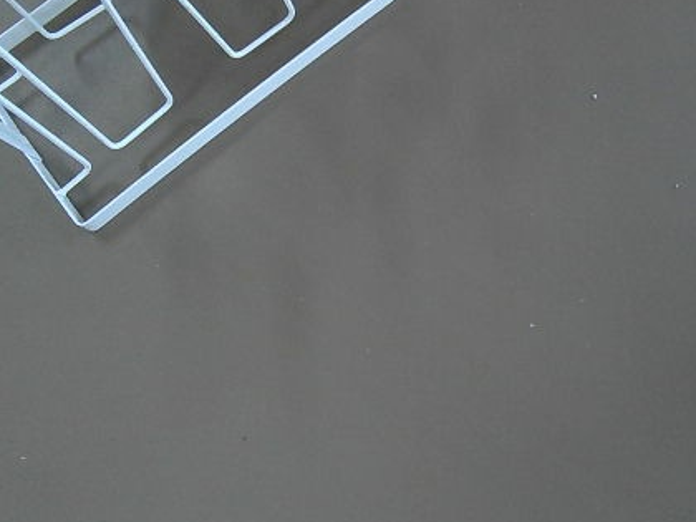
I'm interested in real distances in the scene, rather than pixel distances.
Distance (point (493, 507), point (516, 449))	3.2 cm
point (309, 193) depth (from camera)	43.7 cm
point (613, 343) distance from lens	39.7 cm
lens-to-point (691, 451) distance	38.2 cm
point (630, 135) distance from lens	41.5 cm
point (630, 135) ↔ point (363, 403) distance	20.6 cm
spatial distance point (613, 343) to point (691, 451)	6.5 cm
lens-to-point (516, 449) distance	39.5 cm
